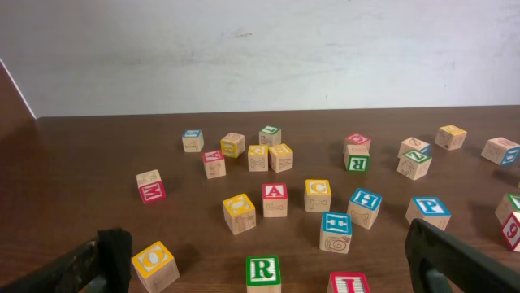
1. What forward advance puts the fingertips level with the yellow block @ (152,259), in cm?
10.6 centimeters
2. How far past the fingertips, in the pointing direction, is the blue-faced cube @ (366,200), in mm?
179 millimeters
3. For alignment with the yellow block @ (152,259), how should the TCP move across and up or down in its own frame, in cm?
10.2 centimeters left, then 13.4 centimeters down
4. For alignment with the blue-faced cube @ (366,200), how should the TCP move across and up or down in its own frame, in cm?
12.4 centimeters right, then 12.0 centimeters down
